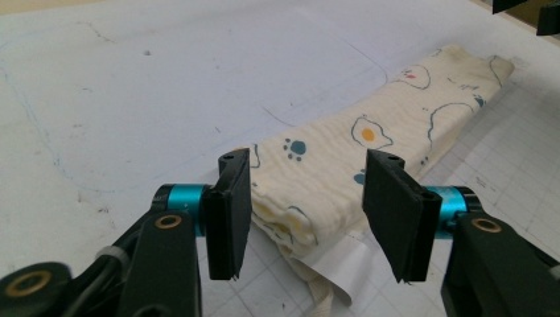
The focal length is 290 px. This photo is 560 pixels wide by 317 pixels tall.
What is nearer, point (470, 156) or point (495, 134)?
point (470, 156)

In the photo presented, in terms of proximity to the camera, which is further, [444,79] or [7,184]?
[444,79]

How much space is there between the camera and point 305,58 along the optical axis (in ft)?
0.905

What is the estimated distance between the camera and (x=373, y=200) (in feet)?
0.317

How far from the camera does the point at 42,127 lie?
0.175 m

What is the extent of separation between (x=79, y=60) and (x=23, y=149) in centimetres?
8.8

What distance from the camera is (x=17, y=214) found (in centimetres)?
14.2

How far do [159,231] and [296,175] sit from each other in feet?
0.344

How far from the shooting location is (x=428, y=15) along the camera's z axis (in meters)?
0.405

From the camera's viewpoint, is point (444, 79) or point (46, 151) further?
point (444, 79)

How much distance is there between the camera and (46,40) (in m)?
0.223

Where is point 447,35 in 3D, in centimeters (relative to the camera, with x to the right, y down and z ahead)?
(22.1, -16.4, 37.7)

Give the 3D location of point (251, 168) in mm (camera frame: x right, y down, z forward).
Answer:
(-16, 5, 161)

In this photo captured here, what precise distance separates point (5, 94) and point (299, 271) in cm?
21.5

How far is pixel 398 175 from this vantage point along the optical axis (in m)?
0.084

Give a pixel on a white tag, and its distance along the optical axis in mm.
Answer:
(333, 268), 142 mm

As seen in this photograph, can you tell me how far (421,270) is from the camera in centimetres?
7.3

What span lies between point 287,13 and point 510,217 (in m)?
0.286
